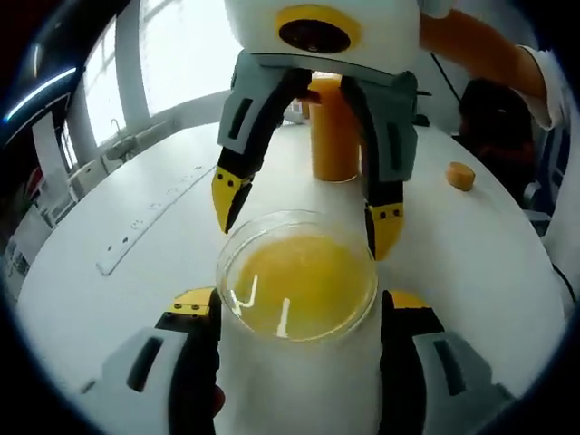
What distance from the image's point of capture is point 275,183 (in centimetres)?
26.9

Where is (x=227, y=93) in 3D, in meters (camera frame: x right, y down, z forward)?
(-0.480, -0.814, 1.107)

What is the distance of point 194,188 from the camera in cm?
28.9

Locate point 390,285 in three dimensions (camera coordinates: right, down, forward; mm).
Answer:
(72, 58, 127)

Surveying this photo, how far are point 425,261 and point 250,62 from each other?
198mm

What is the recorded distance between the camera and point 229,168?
0.119 meters

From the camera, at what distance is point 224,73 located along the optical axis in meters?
1.019

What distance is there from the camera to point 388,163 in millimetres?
98

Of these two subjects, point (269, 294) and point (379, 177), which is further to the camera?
point (269, 294)

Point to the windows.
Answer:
(172,54)

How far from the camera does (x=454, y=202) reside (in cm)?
19.3

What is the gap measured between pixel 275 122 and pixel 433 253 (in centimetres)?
17.3

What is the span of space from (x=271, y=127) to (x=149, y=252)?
211mm

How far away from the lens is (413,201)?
0.668 ft

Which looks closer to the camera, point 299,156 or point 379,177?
point 379,177

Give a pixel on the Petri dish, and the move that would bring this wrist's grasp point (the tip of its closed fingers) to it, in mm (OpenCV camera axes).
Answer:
(297, 285), offset (3, 6, 12)

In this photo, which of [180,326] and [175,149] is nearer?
[180,326]

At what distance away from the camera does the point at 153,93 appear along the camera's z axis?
116.4 centimetres

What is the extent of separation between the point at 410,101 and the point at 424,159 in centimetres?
28.7
